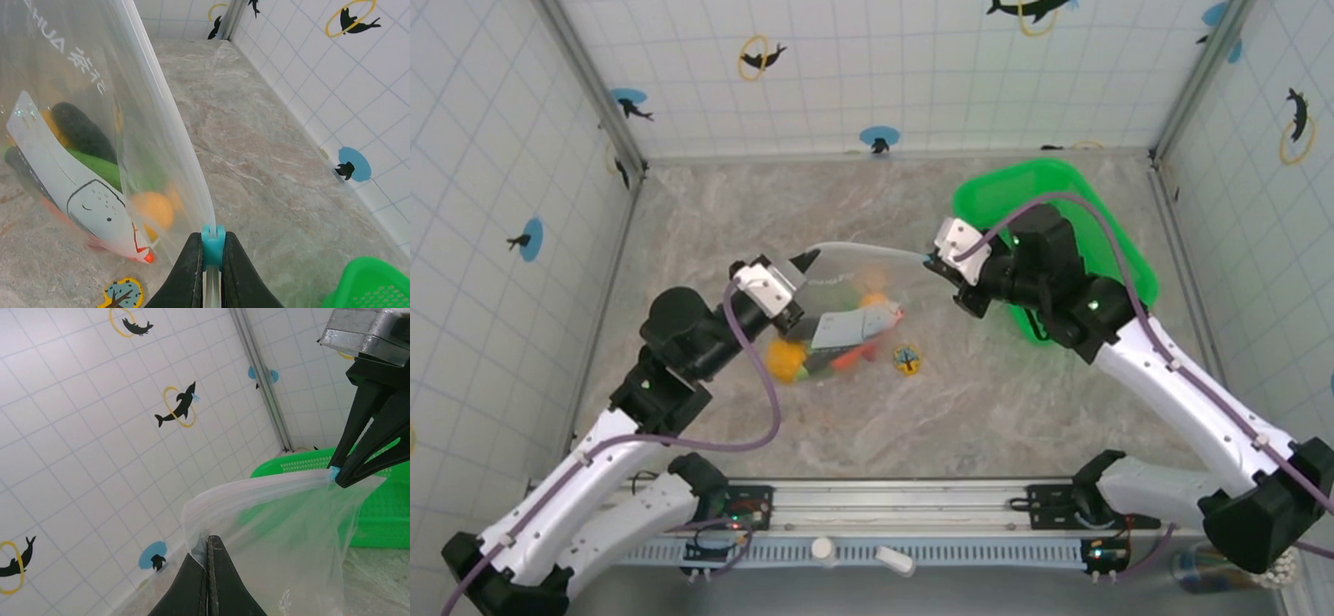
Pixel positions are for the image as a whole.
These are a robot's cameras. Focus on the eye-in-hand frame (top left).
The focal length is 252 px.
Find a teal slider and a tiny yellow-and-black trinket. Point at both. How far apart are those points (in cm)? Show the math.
Teal slider: at (212, 238), depth ≈ 8.4 cm
Tiny yellow-and-black trinket: at (123, 295), depth ≈ 30.6 cm
Gap in the image plane ≈ 18.0 cm
Depth gap = 30.6 − 8.4 = 22.2 cm
Distance = √(gap in the image plane² + depth gap²) = √(18.0² + 22.2²) = 28.6 cm
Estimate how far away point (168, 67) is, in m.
0.631
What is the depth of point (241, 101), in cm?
63.5
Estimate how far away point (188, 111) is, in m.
0.557
